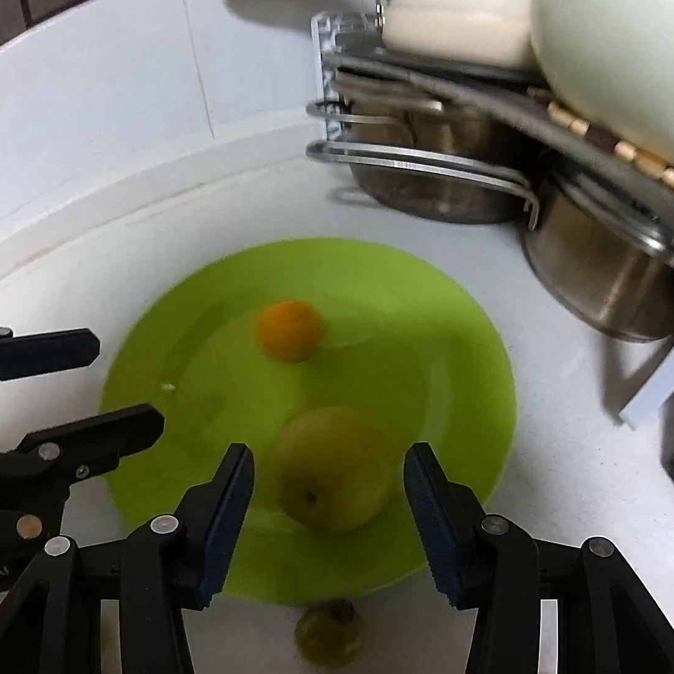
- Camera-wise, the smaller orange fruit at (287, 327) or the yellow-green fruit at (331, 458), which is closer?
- The yellow-green fruit
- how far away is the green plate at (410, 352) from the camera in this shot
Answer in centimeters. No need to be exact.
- Approximately 21 centimeters
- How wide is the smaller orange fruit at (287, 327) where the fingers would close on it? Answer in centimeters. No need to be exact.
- Approximately 4 centimeters
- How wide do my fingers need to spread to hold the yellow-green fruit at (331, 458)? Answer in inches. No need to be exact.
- Approximately 2 inches
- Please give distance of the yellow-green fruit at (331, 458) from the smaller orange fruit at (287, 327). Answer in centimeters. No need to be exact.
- Approximately 9 centimeters
